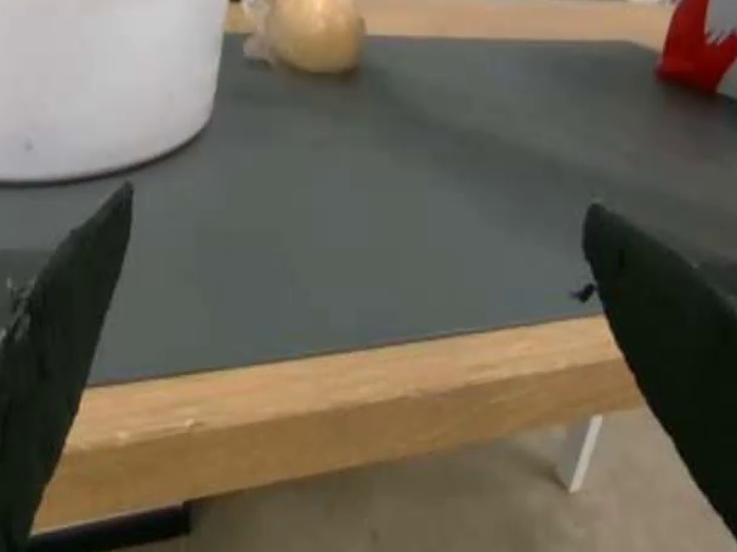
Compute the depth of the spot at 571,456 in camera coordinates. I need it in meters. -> 1.371 meters.
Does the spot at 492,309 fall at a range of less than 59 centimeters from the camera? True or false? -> True
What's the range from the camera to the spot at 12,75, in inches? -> Close to 9.9 inches.
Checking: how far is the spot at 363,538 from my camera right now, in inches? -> The depth is 46.8 inches.
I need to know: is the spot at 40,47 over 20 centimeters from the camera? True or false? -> True
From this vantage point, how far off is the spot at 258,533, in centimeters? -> Depth: 115.1 centimeters.
